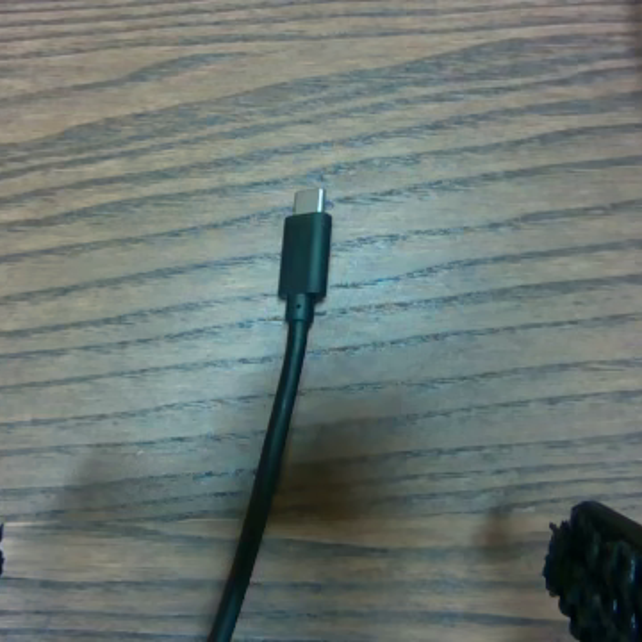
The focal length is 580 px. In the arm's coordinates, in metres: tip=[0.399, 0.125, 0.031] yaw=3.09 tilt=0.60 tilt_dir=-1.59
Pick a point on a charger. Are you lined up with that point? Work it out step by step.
Charger: pixel (305, 259)
Where the gripper would land if lowered vertically: (290, 498)
Offset right in the image ≈ 0.003 m
Offset up in the image ≈ 0.056 m
Image right, in the arm's axes = (cos(yaw), sin(yaw)) = (cos(3.09), sin(3.09)) = (-0.999, 0.052)
Image up, in the arm's axes = (-sin(yaw), cos(yaw)) = (-0.052, -0.999)
Move = offset right * image right + offset up * image up = 0.003 * (-0.999, 0.052) + 0.056 * (-0.052, -0.999) = (-0.006, -0.056) m
Target = tip + move = (0.399, 0.125) + (-0.006, -0.056) = (0.393, 0.069) m
Length of the move = sqrt((-0.006)^2 + (-0.056)^2) = 0.056 m
Lined up (within 0.02 m)? 0.056 >= 0.02, so no
